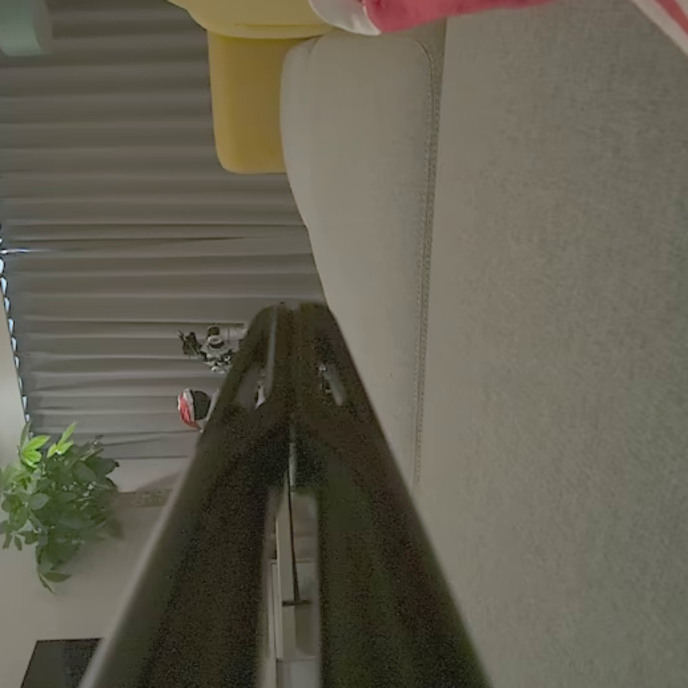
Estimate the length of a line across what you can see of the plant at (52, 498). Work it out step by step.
Actual span ≈ 70.7 cm
Edges: (2, 541), (102, 457)
Span in the image = √((102 - 2)² + (541 - 457)²) = 131 px
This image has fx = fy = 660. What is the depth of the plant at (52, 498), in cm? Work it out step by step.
Depth = focal length · actual span / span in the image = 660 · 70.7 / 131 = 356.2 cm
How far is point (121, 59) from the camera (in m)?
3.67
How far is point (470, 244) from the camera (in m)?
0.33
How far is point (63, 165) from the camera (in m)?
3.85
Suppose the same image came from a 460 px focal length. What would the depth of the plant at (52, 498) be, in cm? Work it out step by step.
Depth = focal length · actual span / span in the image = 460 · 70.7 / 131 = 248.3 cm
